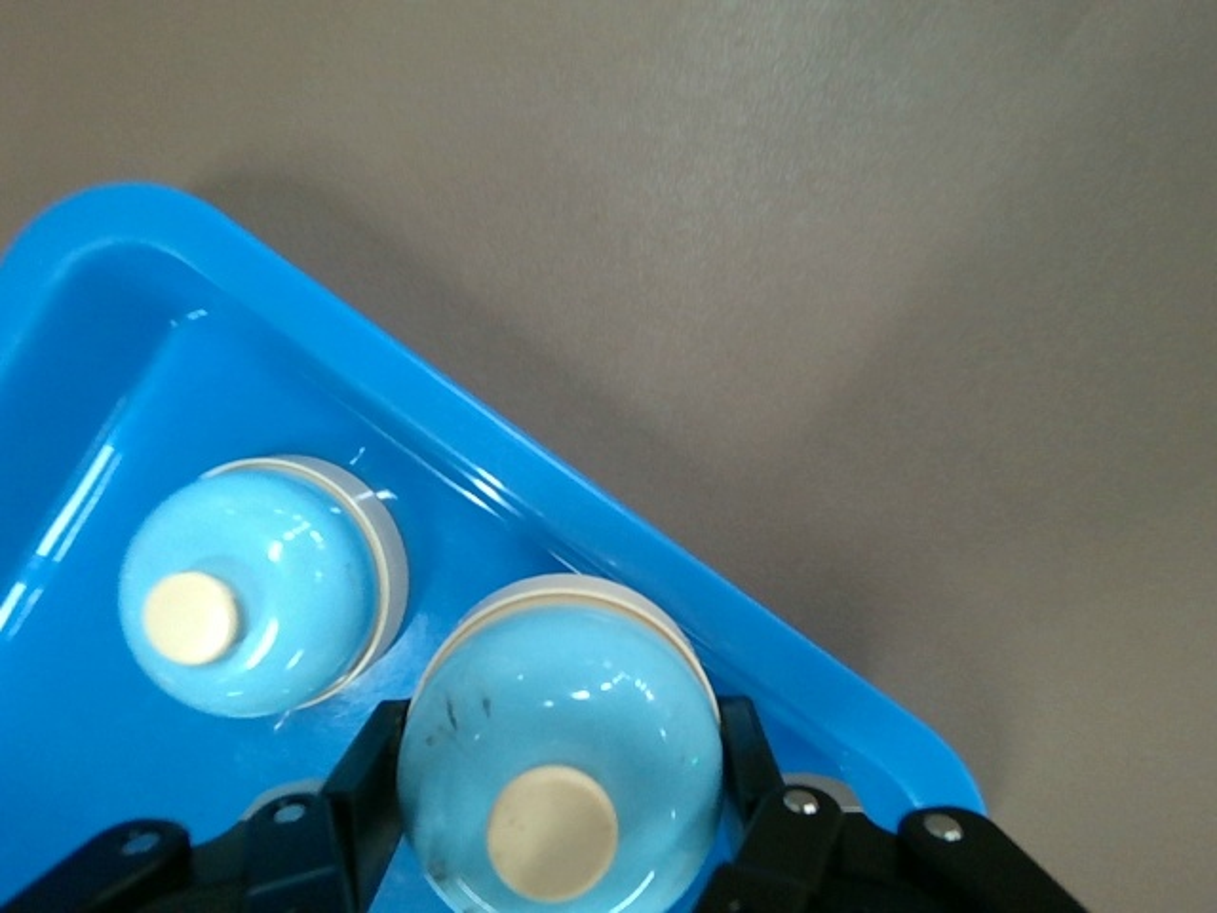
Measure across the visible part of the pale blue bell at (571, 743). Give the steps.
True size ≈ 5.4 cm
Edge pixels: (402, 743), (721, 743)
Size in the image = 721 − 402 = 319 px
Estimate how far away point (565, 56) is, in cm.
18.5
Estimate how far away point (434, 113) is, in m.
0.188
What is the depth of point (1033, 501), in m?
0.183
